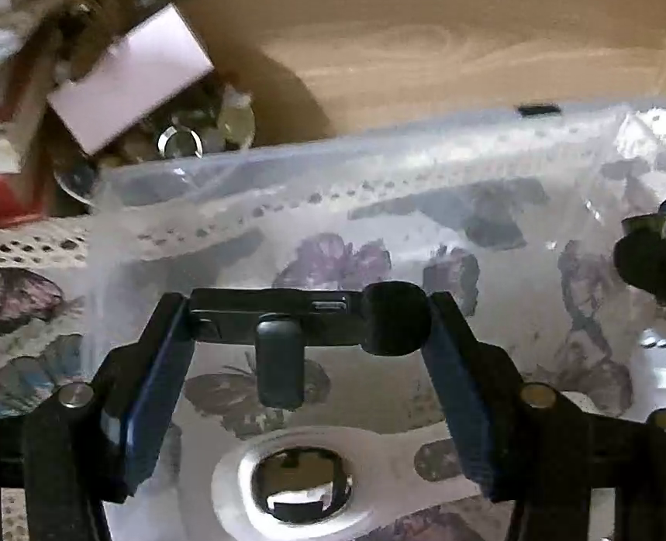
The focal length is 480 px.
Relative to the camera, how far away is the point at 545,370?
7.91 inches

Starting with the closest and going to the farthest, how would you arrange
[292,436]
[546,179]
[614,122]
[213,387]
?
1. [292,436]
2. [213,387]
3. [614,122]
4. [546,179]

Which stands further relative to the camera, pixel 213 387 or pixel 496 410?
pixel 213 387

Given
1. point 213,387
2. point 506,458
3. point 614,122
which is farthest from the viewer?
point 614,122

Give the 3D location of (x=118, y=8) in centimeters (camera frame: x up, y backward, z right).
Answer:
(10.8, -16.4, -9.1)

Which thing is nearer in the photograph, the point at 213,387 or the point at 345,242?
the point at 213,387

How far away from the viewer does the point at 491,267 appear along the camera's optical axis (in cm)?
23.6

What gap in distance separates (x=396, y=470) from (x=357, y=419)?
4.3 cm

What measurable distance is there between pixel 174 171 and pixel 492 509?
0.18 meters

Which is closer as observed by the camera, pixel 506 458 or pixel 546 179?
pixel 506 458

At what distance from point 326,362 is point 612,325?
146mm

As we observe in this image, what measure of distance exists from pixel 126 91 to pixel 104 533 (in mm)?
181

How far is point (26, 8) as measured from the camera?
151 mm

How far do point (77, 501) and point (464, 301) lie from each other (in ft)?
0.65

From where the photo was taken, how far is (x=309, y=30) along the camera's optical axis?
259 millimetres

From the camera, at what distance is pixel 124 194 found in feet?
0.53

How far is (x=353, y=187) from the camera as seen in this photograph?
256 mm

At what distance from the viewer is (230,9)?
235mm

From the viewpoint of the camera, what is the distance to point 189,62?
0.601 feet

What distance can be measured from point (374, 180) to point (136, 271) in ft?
0.44

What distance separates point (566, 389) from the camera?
0.638 feet

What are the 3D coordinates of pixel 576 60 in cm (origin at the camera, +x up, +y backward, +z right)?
(16.5, -33.2, 20.7)

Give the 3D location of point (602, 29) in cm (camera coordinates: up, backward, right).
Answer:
(18.7, -31.2, 22.8)
